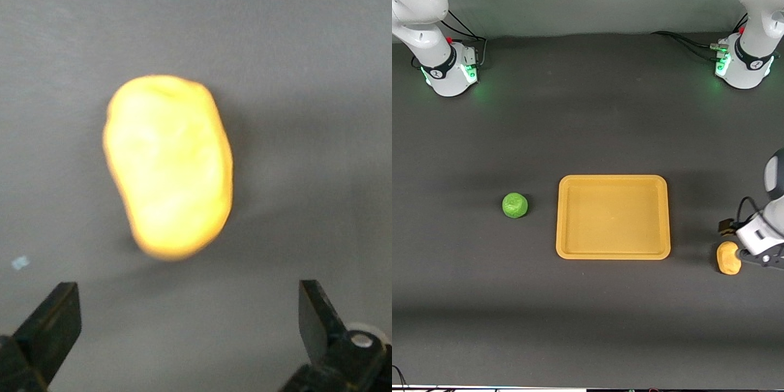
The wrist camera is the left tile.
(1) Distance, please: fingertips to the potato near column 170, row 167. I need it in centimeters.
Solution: 6.4
